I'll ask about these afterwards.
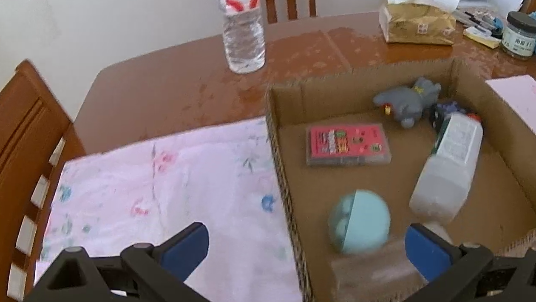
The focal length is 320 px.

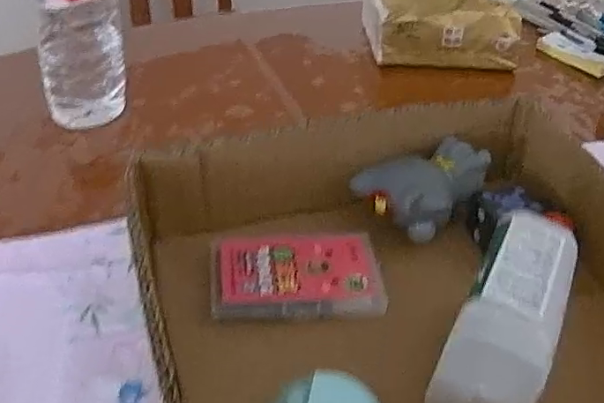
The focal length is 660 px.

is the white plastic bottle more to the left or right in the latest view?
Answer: right
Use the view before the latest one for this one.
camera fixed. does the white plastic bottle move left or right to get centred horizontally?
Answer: left
